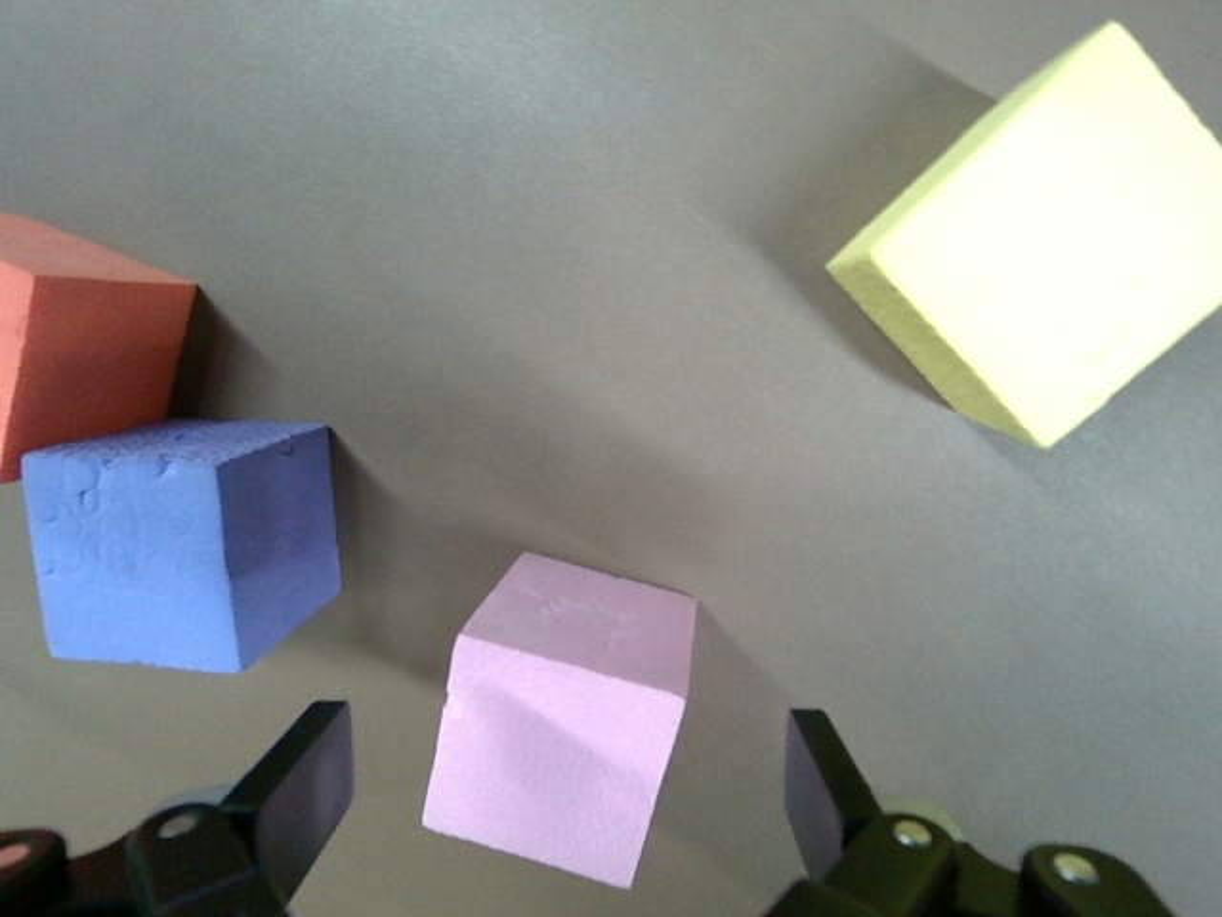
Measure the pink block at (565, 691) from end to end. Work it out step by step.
Physical size ≈ 8.3 cm
Endpoints: (521, 855), (598, 573)
Size in the image = √((598 − 521)² + (855 − 573)²) = 292 px
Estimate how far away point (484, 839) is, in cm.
19.6
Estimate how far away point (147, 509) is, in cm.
19.4
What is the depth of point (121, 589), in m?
0.200
